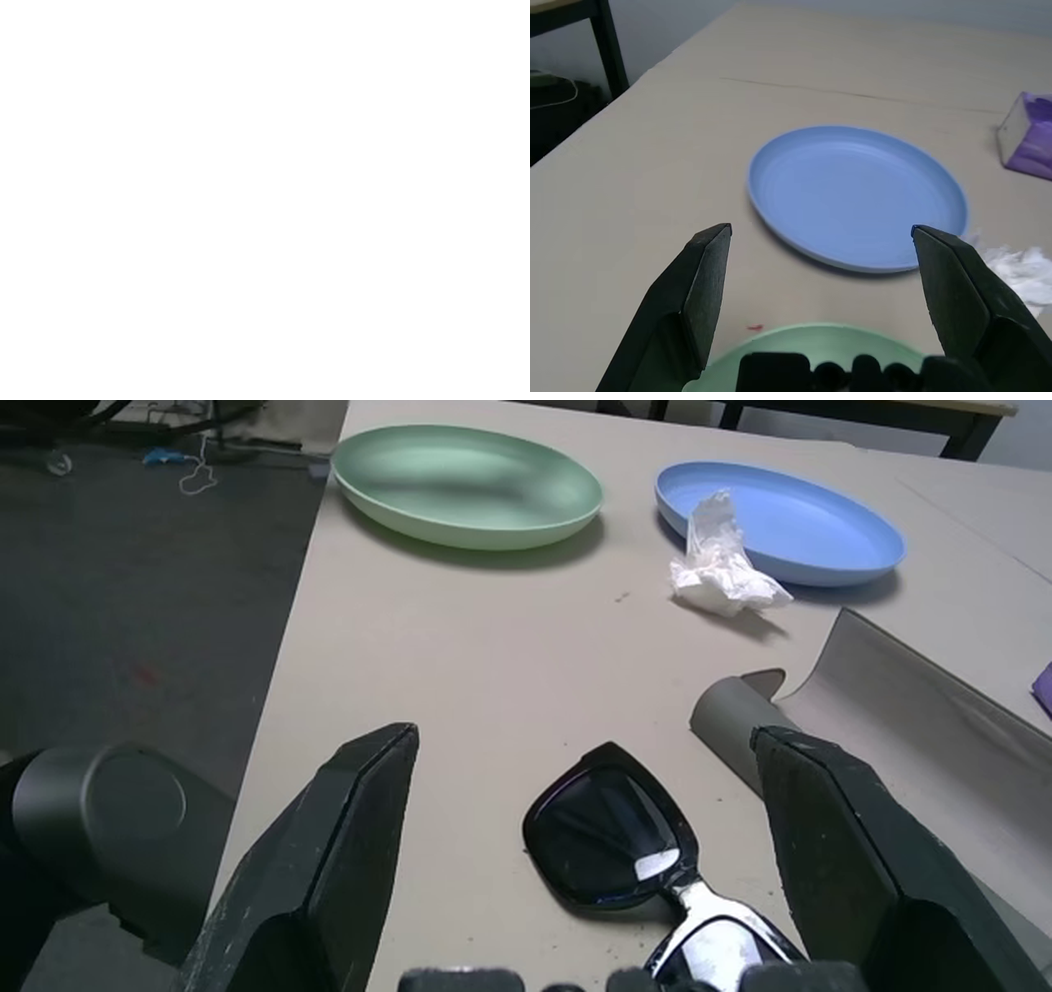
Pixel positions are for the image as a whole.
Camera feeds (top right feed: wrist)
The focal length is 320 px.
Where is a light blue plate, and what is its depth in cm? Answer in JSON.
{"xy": [856, 196], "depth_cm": 29.3}
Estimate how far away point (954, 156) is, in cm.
36.5
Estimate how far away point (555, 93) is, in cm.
139.9
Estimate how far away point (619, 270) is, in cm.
22.3
